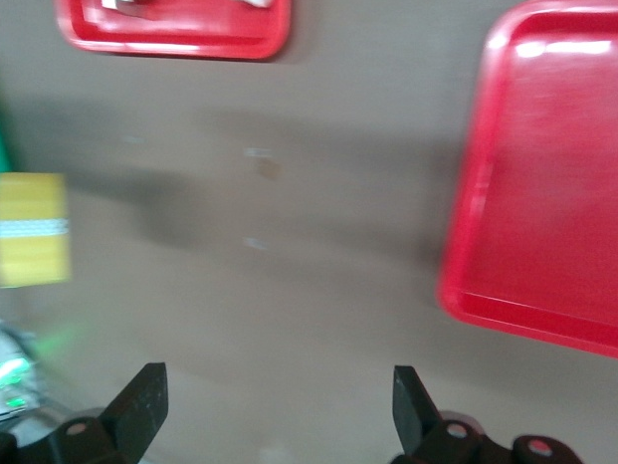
pixel (341, 20)/pixel (120, 318) farther from lens: pixel (120, 318)
direct distance pixel (594, 344)–pixel (341, 20) (mm): 442
pixel (204, 361) vs pixel (594, 344) nearer: pixel (594, 344)
distance pixel (204, 361) to pixel (116, 16) (mm): 552
pixel (608, 206) depth (from camera) (mm): 383
distance from camera to pixel (116, 16) (mm): 513
